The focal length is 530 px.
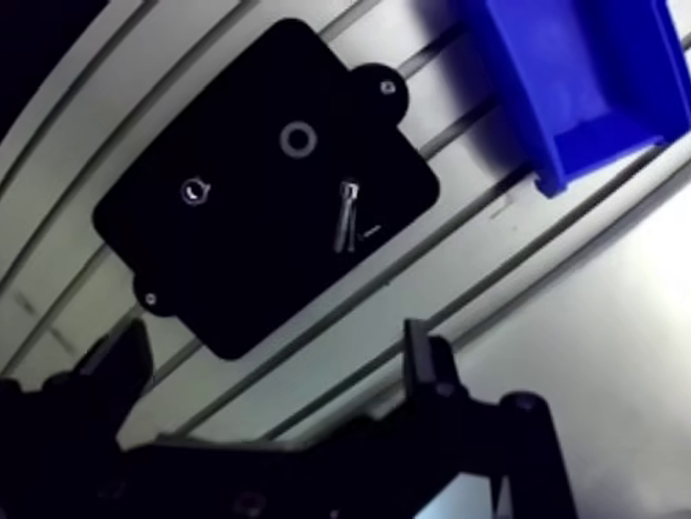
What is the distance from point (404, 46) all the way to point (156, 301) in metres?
0.247

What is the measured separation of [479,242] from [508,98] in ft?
0.342

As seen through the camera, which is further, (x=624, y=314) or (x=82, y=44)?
(x=624, y=314)

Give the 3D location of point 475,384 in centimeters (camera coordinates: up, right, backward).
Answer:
(-9.5, 9.8, -38.7)

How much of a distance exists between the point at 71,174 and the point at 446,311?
0.971ft

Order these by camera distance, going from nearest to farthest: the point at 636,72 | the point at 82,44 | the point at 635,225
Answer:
1. the point at 636,72
2. the point at 82,44
3. the point at 635,225

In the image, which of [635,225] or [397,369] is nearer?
[635,225]

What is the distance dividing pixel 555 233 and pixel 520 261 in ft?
0.105

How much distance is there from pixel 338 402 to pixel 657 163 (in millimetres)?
302

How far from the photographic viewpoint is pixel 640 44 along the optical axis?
26.3cm

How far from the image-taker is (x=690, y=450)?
1.335 ft

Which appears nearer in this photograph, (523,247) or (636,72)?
(636,72)

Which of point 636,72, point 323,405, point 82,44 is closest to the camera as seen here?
point 636,72

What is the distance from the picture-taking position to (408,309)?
1.230 feet

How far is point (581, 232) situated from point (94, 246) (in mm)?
358

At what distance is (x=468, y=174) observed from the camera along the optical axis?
13.37 inches

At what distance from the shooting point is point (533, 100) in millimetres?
249

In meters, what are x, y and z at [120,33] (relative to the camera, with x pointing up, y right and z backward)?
(0.156, -0.156, -0.317)

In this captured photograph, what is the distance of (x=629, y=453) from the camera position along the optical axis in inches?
16.05

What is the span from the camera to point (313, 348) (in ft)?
1.275

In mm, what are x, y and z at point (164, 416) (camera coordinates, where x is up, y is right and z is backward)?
(-132, -155, -419)

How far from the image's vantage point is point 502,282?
367mm

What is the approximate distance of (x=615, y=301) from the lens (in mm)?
358
